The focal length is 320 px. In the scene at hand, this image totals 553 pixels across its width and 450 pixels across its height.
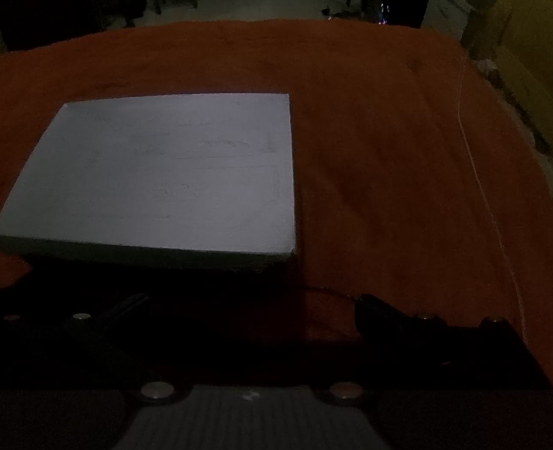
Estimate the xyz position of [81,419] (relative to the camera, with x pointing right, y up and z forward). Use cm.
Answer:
(-3.4, -3.5, 4.1)

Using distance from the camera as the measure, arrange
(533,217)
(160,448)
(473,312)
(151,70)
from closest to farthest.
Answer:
(160,448) < (473,312) < (533,217) < (151,70)

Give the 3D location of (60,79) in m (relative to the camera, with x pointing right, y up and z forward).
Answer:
(-0.565, 0.389, 0.643)

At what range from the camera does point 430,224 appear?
1.281ft

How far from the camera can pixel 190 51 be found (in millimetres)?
650

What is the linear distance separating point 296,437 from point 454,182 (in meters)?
0.477

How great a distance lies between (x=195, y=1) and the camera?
2.151 meters

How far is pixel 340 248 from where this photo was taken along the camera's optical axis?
1.229 ft

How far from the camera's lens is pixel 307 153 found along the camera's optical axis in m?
0.457

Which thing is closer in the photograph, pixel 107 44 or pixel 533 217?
pixel 533 217

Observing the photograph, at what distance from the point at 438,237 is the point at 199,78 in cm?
51.4

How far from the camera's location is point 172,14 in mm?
2066

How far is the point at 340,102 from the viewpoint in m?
0.525

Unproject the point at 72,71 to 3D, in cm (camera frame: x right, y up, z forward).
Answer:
(-53.5, 41.0, 65.5)

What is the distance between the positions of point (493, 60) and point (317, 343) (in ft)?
2.925

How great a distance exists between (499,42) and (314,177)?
790 millimetres

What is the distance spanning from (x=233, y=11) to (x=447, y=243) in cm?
231.3

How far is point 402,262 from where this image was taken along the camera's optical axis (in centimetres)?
36.3

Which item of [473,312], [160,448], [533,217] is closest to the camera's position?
[160,448]

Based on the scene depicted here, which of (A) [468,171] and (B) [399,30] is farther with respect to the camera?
(B) [399,30]

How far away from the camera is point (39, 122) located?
21.34 inches

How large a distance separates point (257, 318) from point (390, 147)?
1.062 feet

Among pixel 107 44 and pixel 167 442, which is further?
pixel 107 44
